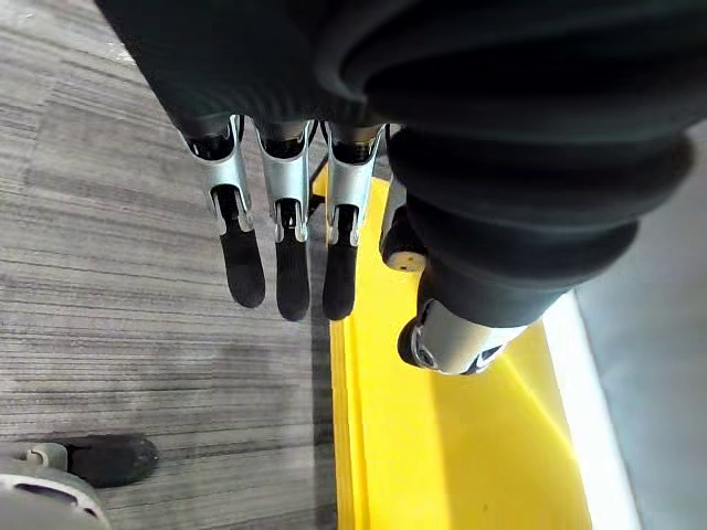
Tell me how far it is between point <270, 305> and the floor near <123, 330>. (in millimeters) 231
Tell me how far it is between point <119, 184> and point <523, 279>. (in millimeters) 714
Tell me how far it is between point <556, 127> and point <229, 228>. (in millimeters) 114
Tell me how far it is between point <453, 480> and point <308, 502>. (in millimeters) 263
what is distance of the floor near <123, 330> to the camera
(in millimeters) 525
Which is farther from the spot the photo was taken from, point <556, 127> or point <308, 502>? point <308, 502>
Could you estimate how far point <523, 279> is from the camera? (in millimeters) 78
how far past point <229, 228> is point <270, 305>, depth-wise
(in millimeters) 508
